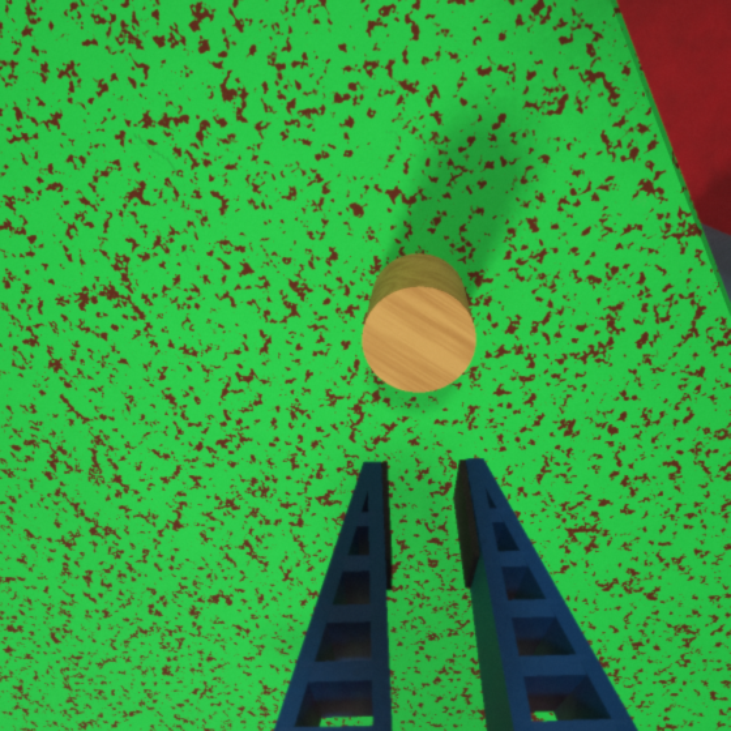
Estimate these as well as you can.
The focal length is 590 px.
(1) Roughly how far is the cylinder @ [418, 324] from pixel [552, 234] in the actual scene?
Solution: 59mm
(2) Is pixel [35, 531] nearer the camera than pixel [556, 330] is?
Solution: No
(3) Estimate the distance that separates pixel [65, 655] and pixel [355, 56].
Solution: 290mm
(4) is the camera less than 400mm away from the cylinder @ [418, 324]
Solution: Yes
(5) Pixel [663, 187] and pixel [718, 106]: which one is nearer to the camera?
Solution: Pixel [663, 187]
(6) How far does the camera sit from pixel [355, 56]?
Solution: 169mm
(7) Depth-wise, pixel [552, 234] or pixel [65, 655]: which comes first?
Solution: Pixel [552, 234]
